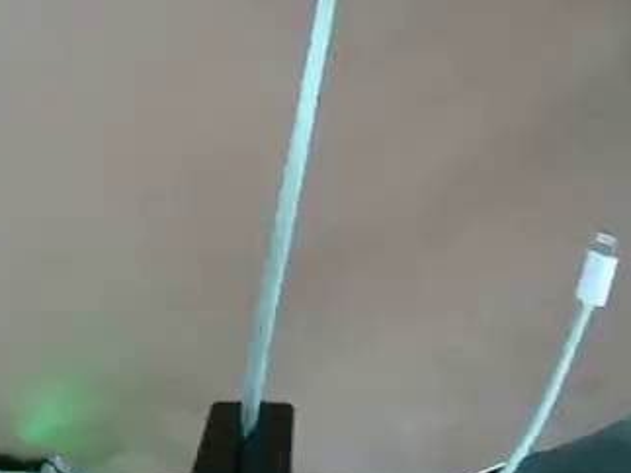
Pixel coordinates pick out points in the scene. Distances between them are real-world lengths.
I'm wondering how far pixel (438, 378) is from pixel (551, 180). 176 mm
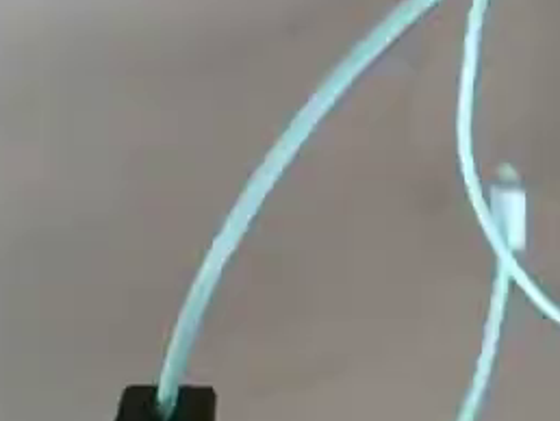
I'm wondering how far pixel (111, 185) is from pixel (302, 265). 83 mm
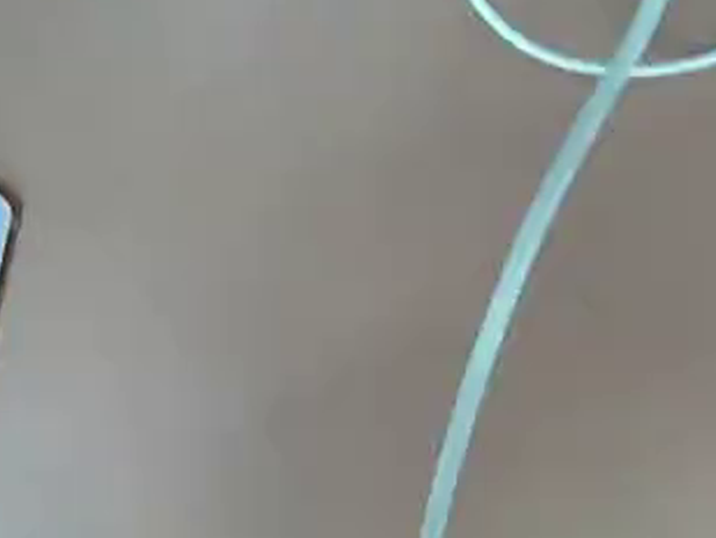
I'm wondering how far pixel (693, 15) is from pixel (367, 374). 217 mm
